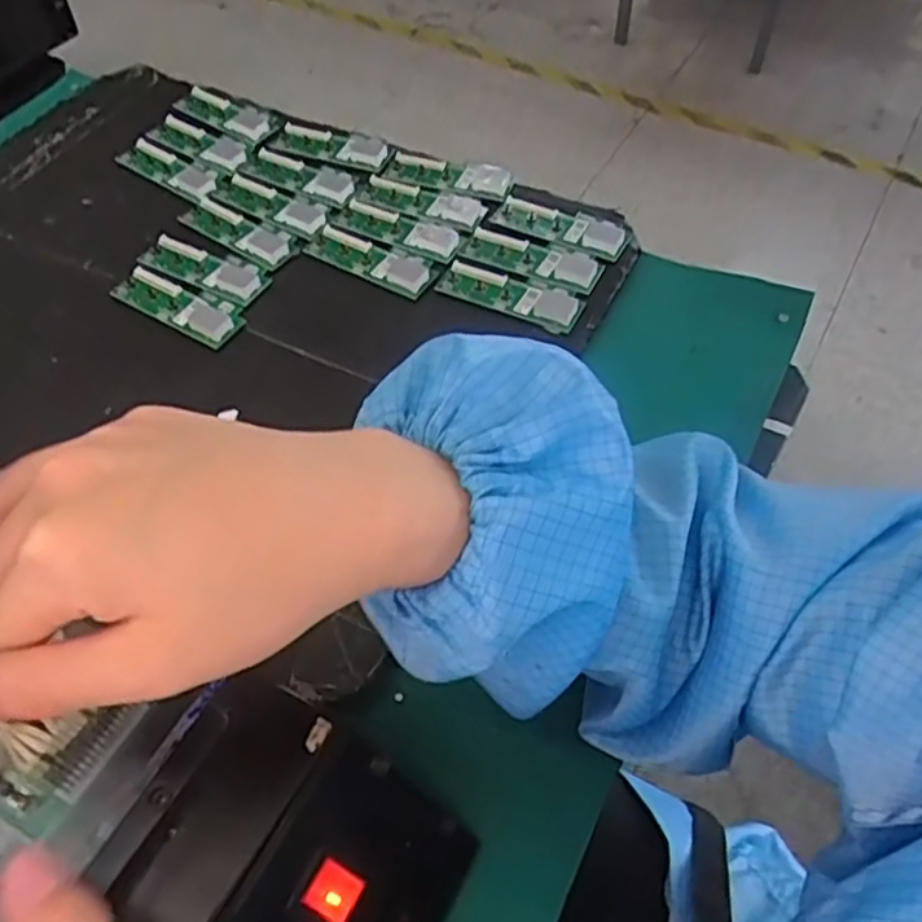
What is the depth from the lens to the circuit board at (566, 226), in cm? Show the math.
Edges: (498, 207), (625, 247)
Actual size across the line of sight ≈ 9.7 cm
Size in pixels = √((625 - 498)² + (247 - 207)²) = 133 px
Focal length ≈ 810 px
Distance = focal length · actual size / size in pixels = 810 · 9.7 / 133 = 59.1 cm
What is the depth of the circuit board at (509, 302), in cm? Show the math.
Edges: (445, 271), (577, 319)
Actual size across the line of sight ≈ 9.7 cm
Size in pixels = √((577 - 445)² + (319 - 271)²) = 140 px
Distance = focal length · actual size / size in pixels = 810 · 9.7 / 140 = 56.1 cm
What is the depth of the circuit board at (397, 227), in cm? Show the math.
Edges: (340, 211), (457, 249)
Actual size across the line of sight ≈ 9.1 cm
Size in pixels = √((457 - 340)² + (249 - 211)²) = 123 px
Distance = focal length · actual size / size in pixels = 810 · 9.1 / 123 = 59.9 cm
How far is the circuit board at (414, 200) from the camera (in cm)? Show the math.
Edges: (364, 185), (482, 220)
Actual size across the line of sight ≈ 9.4 cm
Size in pixels = √((482 - 364)² + (220 - 185)²) = 123 px
Distance = focal length · actual size / size in pixels = 810 · 9.4 / 123 = 61.9 cm
